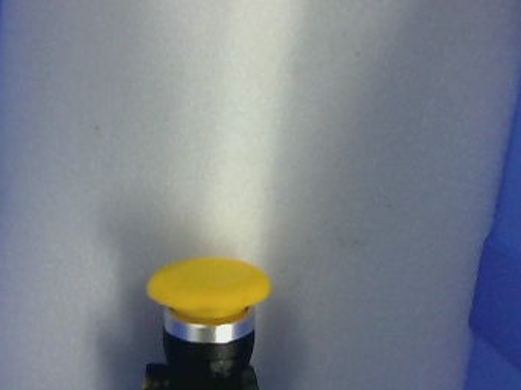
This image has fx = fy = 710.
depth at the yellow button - 223 mm
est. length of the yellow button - 38 mm
